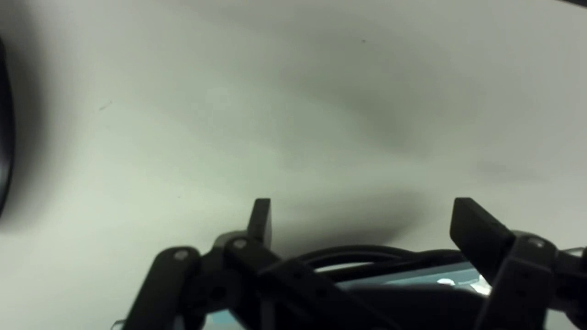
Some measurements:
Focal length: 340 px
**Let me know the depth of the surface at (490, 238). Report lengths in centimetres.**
About 12.8 centimetres.

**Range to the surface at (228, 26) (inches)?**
About 7.0 inches.

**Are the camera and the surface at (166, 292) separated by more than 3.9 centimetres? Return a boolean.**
True

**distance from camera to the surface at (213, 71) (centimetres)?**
About 18.3 centimetres.

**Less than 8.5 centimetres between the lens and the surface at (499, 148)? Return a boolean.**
False

